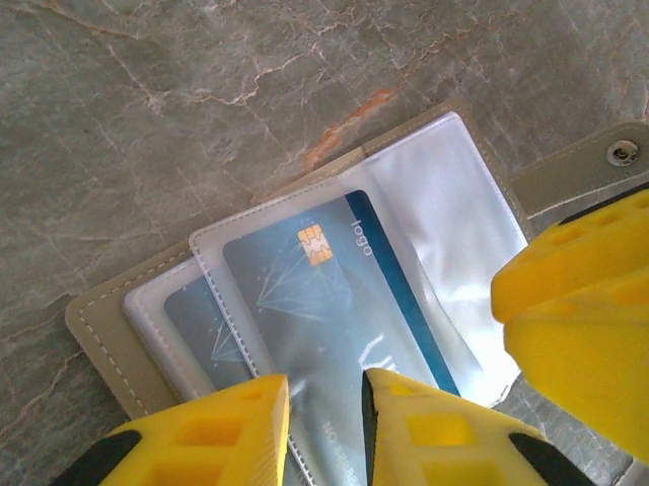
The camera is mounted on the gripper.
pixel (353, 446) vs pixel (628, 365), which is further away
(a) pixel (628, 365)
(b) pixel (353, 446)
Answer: (b)
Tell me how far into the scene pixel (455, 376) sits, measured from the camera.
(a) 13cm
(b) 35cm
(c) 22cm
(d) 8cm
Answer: (a)
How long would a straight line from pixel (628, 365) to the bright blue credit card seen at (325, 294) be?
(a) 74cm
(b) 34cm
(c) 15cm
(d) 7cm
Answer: (d)
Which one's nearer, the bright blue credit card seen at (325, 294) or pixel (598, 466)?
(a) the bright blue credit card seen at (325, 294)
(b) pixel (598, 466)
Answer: (a)
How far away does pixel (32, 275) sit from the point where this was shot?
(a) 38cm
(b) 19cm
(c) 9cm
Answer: (c)
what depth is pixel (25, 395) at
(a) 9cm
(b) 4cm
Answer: (a)
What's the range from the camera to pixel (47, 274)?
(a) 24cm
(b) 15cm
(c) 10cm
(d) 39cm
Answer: (c)
